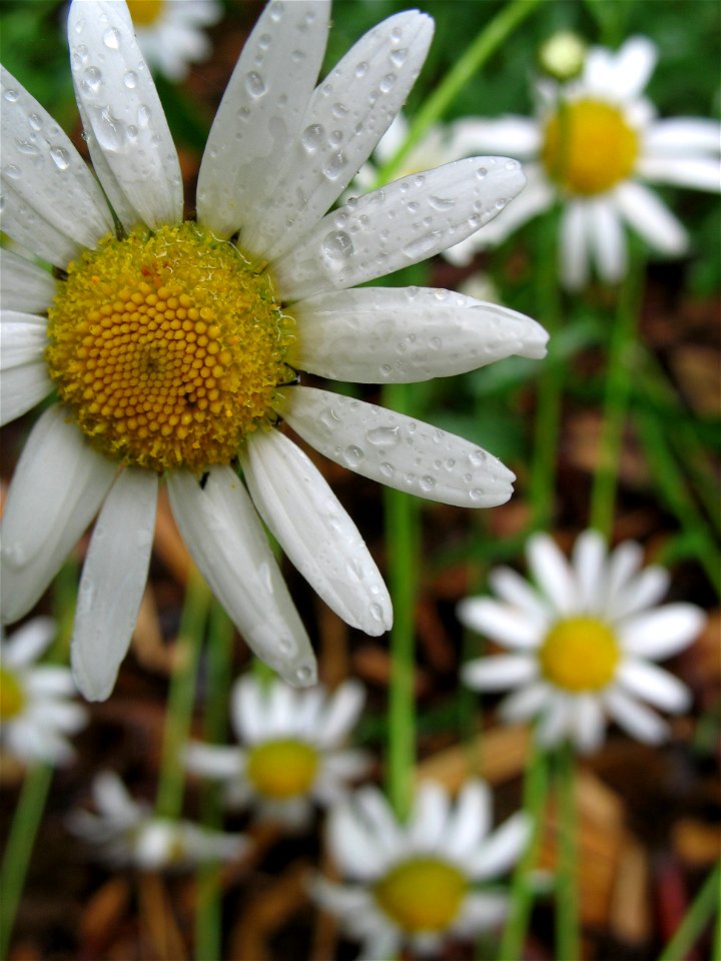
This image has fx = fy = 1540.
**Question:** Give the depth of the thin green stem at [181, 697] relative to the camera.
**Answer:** 0.212 metres

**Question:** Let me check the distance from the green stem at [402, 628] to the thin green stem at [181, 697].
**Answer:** 0.037 metres

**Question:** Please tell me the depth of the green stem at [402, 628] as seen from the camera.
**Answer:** 0.192 metres

